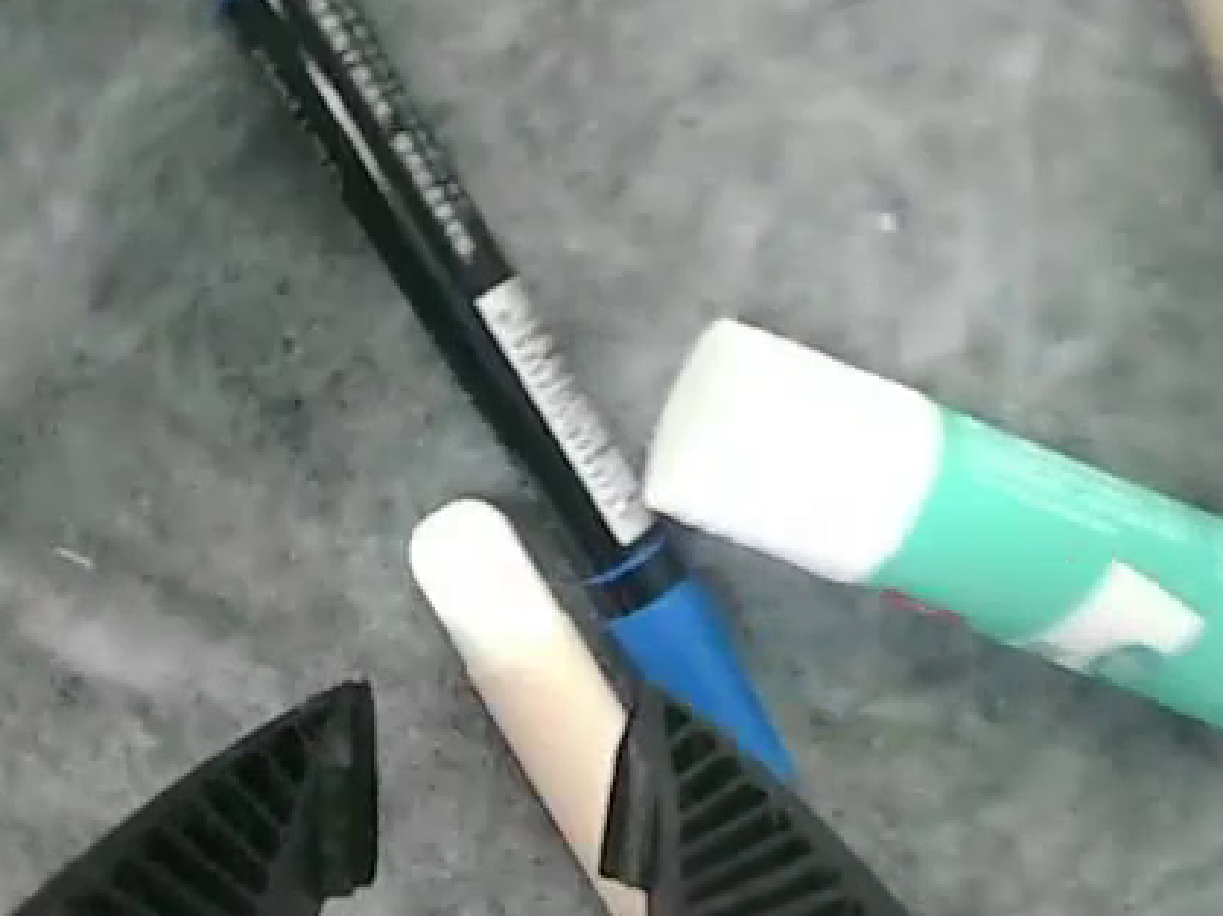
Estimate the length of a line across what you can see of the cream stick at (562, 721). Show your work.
Physical size ≈ 1.3 cm
Edges: (511, 752), (614, 691)
Apparent size = √((614 - 511)² + (752 - 691)²) = 120 px
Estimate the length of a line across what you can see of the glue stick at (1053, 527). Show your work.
Physical size ≈ 1.9 cm
Edges: (1009, 644), (1079, 462)
Apparent size = √((1079 - 1009)² + (644 - 462)²) = 195 px
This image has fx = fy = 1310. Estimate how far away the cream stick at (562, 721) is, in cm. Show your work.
Depth = focal length × physical size / apparent size = 1310 × 1.3 / 120 = 14.2 cm
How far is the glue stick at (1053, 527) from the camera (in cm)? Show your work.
Depth = focal length × physical size / apparent size = 1310 × 1.9 / 195 = 12.8 cm
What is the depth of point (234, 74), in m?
0.133
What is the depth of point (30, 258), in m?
0.134
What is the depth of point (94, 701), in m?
0.140
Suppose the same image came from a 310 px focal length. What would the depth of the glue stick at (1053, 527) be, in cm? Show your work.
Depth = focal length × physical size / apparent size = 310 × 1.9 / 195 = 3.0 cm
